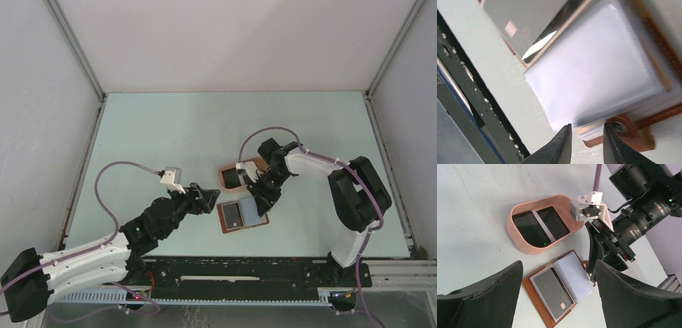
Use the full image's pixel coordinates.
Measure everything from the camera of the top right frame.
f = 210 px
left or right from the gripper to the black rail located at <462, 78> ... left
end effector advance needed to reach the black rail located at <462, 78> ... 102 millimeters
